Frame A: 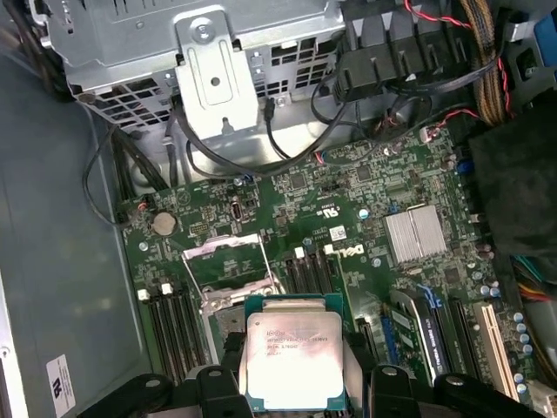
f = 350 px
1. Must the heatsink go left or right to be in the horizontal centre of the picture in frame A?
left
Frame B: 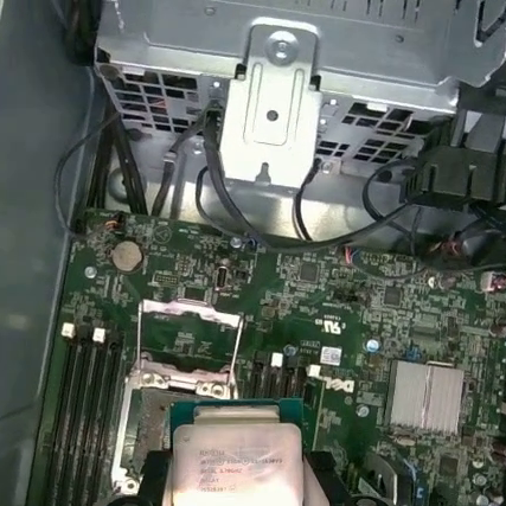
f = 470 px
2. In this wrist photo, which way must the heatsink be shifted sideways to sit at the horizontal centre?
left
